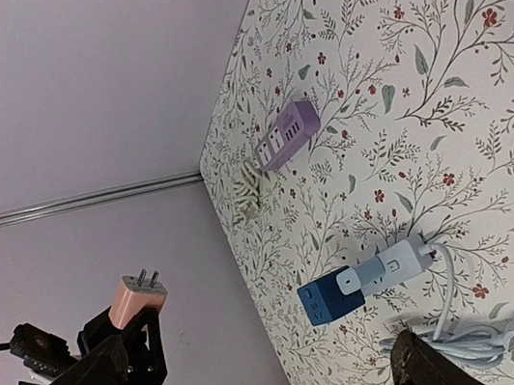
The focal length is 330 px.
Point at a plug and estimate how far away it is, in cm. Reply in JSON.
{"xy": [139, 293], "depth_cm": 25.4}
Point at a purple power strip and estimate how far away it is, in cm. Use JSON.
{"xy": [298, 123], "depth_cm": 45.8}
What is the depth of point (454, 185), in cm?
28.9
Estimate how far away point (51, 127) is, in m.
0.613
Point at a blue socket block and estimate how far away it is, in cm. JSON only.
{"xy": [326, 304], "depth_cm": 38.6}
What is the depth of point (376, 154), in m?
0.378
